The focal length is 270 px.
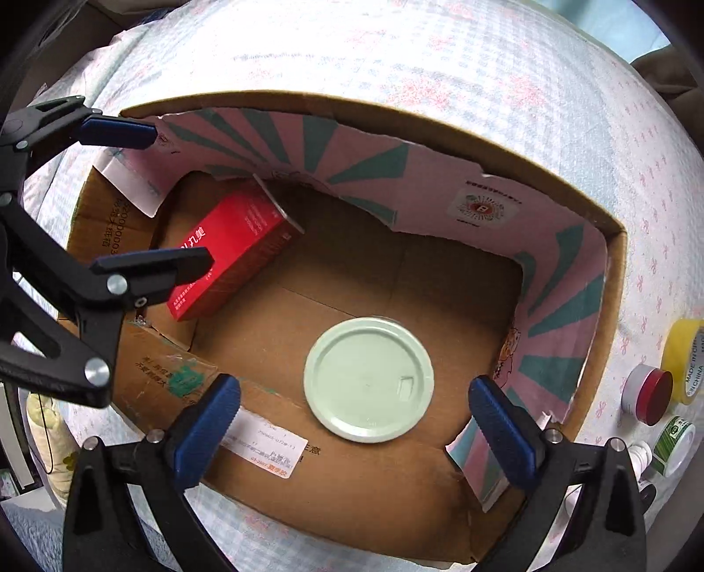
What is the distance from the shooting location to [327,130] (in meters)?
0.096

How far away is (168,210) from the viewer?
195 mm

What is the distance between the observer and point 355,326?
135 millimetres

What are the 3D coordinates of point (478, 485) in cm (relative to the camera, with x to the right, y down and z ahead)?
(6.4, 9.4, 10.2)

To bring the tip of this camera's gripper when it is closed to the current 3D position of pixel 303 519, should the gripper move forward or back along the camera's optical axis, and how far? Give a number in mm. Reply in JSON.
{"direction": "back", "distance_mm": 44}

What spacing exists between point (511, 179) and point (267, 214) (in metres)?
0.126

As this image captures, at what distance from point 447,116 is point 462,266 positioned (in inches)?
4.77

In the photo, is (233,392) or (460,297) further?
(460,297)

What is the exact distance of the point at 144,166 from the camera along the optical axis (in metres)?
0.148

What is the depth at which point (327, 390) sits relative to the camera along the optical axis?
0.139m

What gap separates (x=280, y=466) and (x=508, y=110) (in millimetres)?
296

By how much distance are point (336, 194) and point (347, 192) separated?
13 mm

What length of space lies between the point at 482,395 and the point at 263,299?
15.0 cm

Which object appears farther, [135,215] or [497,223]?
[135,215]

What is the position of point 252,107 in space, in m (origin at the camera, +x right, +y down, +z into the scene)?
(-0.045, -0.087, 0.092)

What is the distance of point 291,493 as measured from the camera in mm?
97

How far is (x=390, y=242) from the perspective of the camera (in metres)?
0.170

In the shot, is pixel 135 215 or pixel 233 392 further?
pixel 135 215

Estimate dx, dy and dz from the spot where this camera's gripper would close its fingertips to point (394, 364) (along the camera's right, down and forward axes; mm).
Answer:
(20, -5, 3)

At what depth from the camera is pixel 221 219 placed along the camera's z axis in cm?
14.8

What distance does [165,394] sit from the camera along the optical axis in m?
0.122

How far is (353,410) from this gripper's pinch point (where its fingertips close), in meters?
0.022

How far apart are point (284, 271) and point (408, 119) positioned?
131mm

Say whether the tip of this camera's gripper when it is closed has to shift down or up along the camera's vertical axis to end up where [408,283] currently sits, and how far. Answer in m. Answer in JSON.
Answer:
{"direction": "up", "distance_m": 0.048}

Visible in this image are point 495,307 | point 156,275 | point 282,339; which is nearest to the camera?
point 156,275

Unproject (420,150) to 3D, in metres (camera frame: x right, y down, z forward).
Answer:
(0.025, -0.055, 0.085)

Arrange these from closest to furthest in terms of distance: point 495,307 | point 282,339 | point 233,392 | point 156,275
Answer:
point 156,275 < point 233,392 < point 495,307 < point 282,339
